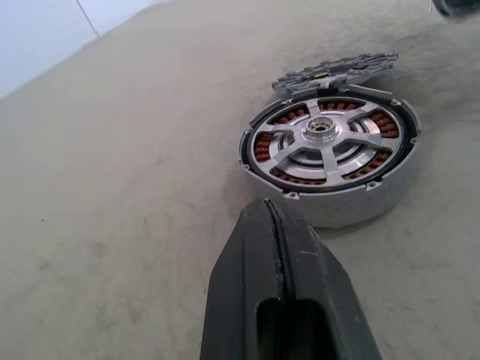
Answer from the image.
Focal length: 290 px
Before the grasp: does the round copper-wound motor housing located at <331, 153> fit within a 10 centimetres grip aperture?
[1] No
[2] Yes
[2]
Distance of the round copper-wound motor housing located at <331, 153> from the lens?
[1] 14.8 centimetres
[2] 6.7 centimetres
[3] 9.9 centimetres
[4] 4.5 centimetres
[1]
